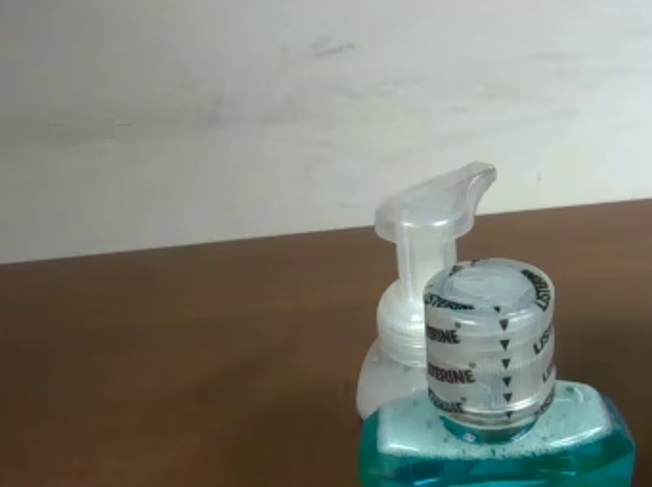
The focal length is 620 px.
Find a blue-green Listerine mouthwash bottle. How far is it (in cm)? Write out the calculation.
Location: (498, 453)
Edges: (362, 455), (633, 455)
Span in pixels = 633 − 362 = 271 px
True span ≈ 7.1 cm
Depth = focal length × true span / span in pixels = 620 × 7.1 / 271 = 16.2 cm
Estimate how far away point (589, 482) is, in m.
0.159
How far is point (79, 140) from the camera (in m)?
0.578
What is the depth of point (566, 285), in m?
0.486
